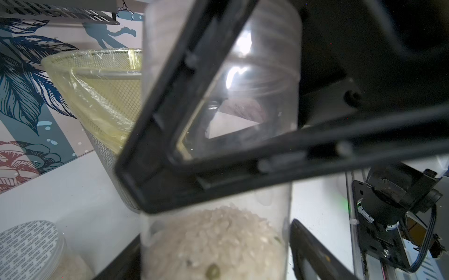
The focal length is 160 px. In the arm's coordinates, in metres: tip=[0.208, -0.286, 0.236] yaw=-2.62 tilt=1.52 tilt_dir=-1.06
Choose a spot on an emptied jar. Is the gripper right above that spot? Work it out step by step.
Emptied jar: at (36, 255)
Spot straight below the gripper: below the picture
Offset right in the picture ≈ -0.197 m
Offset up in the picture ≈ 0.030 m
Picture right, in the arm's axes = (cos(yaw), sin(yaw)) = (cos(-2.62), sin(-2.62)) = (-0.867, -0.498)
Picture up, in the arm's axes = (-sin(yaw), cos(yaw)) = (0.498, -0.867)
Move = offset right × picture right + offset up × picture up = -0.197 × (-0.867, -0.498) + 0.030 × (0.498, -0.867) = (0.186, 0.072) m
Goal = tip + move = (0.208, -0.286) + (0.186, 0.072) = (0.394, -0.214) m
Length of the move = √(0.186² + 0.072²) = 0.199 m
Lined up (within 0.02 m)? 0.199 ≥ 0.02, so no
